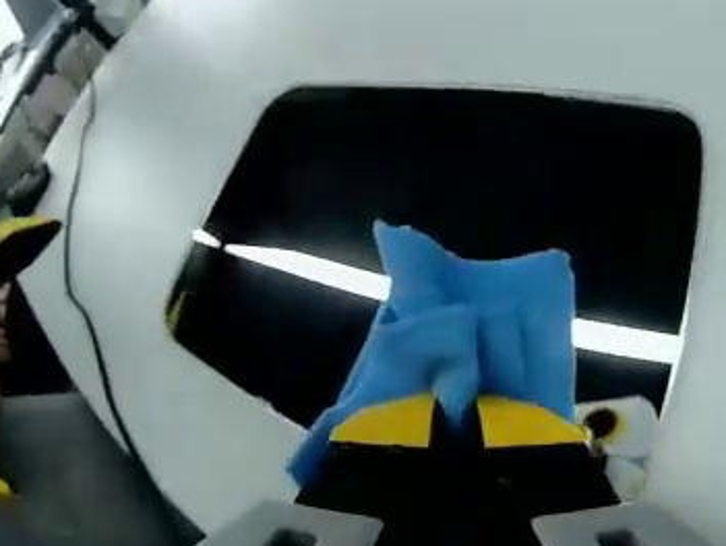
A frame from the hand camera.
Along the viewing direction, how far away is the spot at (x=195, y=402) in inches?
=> 7.8 inches.
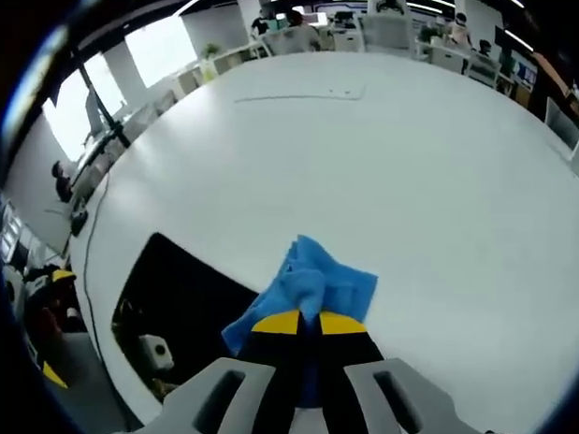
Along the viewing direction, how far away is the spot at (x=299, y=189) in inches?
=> 7.7 inches.
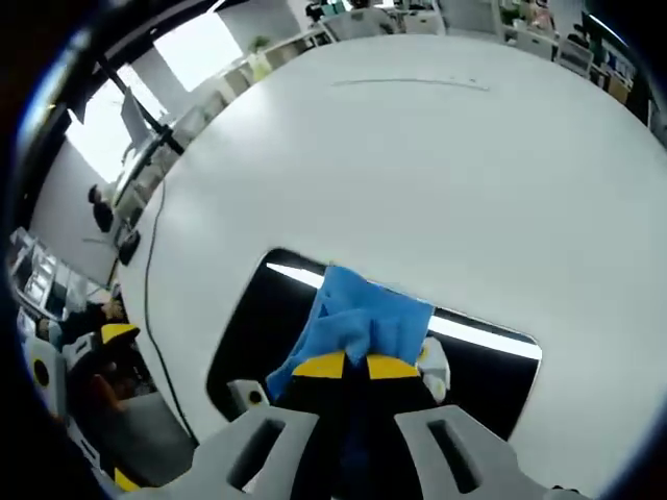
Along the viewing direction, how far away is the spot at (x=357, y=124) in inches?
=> 9.3 inches.
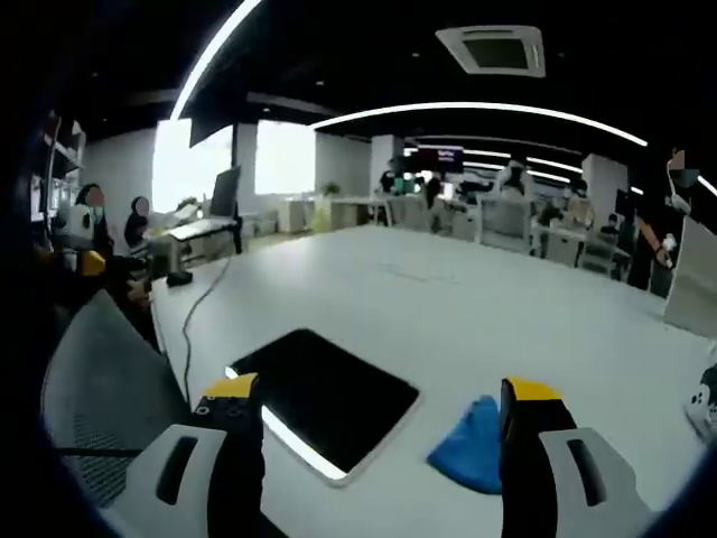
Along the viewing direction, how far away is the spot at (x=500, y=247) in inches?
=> 64.8 inches.
